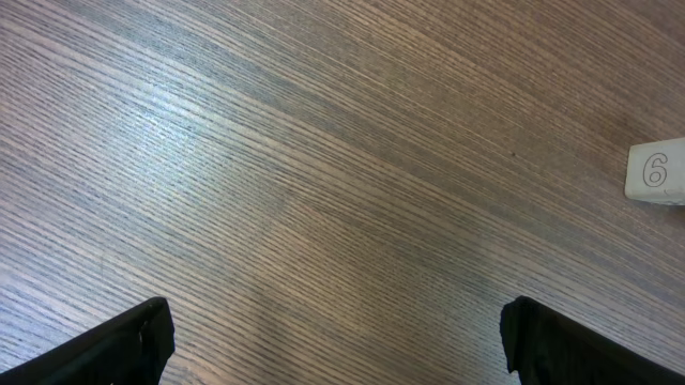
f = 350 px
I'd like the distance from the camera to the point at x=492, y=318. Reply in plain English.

I'd estimate 17.9 centimetres.

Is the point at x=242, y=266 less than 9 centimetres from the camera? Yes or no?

No.

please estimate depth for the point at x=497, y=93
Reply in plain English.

Depth: 18.4 centimetres.

